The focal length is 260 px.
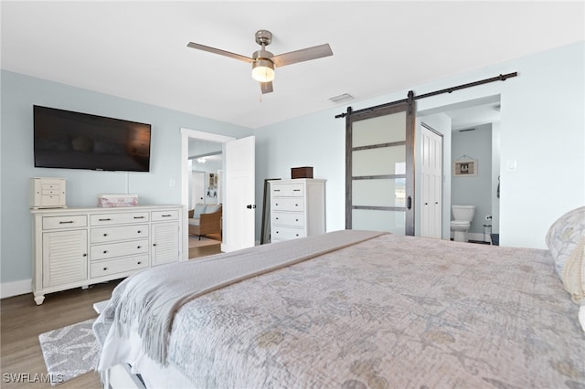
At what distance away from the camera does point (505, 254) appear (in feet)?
5.05

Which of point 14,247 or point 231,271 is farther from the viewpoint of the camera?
point 14,247

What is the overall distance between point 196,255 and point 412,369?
457 centimetres

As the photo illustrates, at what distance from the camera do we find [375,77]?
294cm

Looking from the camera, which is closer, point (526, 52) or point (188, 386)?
point (188, 386)

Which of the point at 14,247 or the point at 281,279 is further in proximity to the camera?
the point at 14,247

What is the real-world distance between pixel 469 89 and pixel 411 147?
82 centimetres

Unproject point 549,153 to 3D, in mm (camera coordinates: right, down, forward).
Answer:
(2373, -375, 2406)

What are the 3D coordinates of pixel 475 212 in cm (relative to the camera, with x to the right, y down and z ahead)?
(397, 39, 565)

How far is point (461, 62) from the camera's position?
262 centimetres

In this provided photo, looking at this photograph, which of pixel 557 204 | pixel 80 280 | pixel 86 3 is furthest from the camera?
pixel 80 280

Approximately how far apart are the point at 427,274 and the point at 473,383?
2.36ft

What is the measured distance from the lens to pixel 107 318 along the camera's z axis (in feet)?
3.96

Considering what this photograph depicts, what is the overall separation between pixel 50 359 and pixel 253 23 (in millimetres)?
2736

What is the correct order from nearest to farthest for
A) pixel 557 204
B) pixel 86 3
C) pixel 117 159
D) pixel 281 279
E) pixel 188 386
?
pixel 188 386, pixel 281 279, pixel 86 3, pixel 557 204, pixel 117 159

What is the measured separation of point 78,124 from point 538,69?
4943 millimetres

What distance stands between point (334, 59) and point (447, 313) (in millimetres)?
2441

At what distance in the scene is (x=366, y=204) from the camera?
365cm

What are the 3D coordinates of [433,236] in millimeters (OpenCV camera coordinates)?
(2246, 661, 4148)

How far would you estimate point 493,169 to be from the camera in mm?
4965

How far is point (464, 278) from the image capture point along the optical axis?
3.60 feet

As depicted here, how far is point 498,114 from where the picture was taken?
4.51 m

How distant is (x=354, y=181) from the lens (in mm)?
3760
